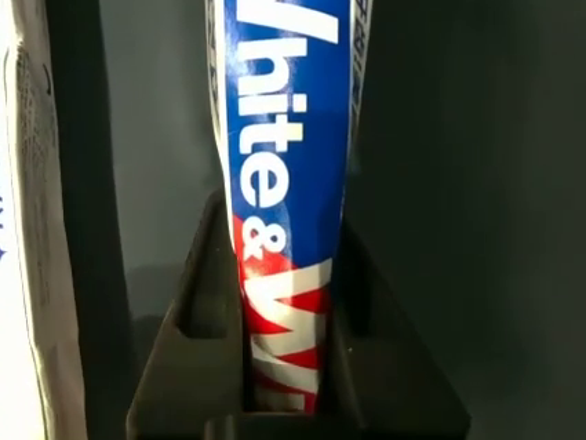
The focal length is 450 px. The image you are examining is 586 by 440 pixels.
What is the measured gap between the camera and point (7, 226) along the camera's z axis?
9.0 centimetres

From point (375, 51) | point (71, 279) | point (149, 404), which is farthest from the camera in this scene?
point (375, 51)

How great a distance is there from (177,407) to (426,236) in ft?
0.453

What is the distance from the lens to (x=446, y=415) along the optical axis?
0.230 ft

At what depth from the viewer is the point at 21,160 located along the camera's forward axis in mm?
93

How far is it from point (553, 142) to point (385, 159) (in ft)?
0.246

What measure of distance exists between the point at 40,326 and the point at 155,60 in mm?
95

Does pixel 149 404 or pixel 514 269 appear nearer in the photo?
pixel 149 404

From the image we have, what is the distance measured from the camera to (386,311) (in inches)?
3.35

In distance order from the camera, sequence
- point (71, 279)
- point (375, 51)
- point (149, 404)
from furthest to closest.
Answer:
point (375, 51)
point (71, 279)
point (149, 404)

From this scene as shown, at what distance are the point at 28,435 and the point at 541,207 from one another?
0.643 feet

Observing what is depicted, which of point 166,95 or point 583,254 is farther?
point 583,254

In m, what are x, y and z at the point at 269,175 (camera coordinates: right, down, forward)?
(-0.004, -0.007, 0.067)

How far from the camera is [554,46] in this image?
20.1 centimetres

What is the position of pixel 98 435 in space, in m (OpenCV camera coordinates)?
(-0.061, 0.068, 0.135)

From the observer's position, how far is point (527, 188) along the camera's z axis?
0.640ft

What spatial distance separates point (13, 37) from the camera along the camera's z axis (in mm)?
94

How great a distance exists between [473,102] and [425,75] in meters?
0.023

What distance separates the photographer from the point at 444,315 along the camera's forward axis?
183 millimetres

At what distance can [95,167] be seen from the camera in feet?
0.458

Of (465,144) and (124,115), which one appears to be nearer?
(124,115)

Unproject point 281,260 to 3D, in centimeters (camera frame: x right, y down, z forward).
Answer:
(-0.2, 0.6, 7.1)

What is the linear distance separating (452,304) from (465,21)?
115 millimetres
